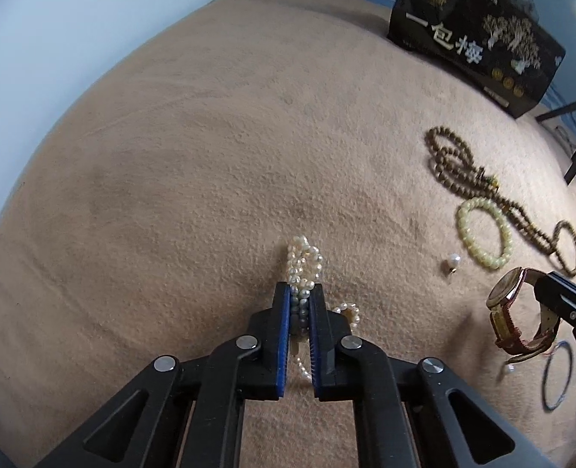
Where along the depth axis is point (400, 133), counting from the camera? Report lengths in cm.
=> 18.4
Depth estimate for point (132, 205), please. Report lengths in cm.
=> 14.0
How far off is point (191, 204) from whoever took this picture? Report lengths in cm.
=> 14.5
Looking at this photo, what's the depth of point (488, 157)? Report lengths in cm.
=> 19.4
